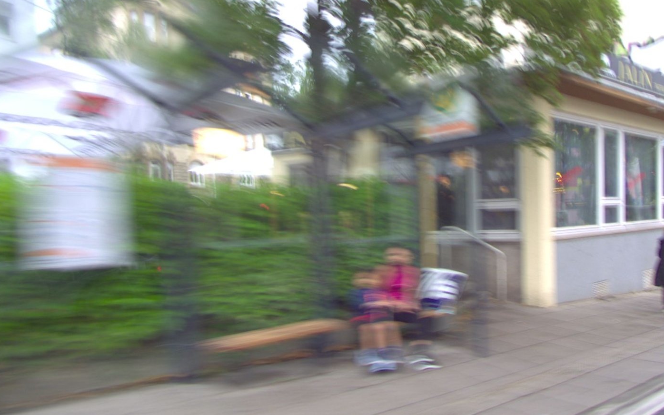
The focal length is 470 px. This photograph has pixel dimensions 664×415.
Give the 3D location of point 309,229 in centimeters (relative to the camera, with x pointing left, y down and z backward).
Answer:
(24, 23, -533)

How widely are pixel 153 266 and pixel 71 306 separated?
0.70 metres

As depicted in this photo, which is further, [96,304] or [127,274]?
[127,274]

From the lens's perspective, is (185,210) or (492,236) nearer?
(185,210)

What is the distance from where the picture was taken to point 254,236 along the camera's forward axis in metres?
4.83

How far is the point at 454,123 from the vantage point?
5.84 m

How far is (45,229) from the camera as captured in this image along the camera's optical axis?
366cm

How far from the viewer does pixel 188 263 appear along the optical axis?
14.8 feet

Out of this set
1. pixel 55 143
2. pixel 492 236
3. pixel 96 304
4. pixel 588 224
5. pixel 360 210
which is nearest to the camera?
pixel 96 304

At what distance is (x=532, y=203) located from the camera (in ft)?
27.6

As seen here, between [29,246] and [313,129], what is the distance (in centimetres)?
271

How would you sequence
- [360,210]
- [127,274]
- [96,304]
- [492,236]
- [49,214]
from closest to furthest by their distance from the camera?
[49,214] → [96,304] → [127,274] → [360,210] → [492,236]

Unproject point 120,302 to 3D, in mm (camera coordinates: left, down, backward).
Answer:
(1735, 762, -3995)

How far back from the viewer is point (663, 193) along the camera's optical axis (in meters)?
13.0

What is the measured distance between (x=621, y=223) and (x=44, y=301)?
11167mm

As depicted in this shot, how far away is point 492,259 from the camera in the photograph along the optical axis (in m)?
8.83

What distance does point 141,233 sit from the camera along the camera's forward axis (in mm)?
4193

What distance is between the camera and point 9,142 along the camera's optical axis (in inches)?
394

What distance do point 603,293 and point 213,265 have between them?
8683 mm

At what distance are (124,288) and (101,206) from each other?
692 millimetres

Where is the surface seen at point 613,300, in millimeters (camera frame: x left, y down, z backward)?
(-5763, 1819, -9233)

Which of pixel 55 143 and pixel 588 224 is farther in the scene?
pixel 55 143

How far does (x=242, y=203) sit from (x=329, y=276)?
48.0 inches
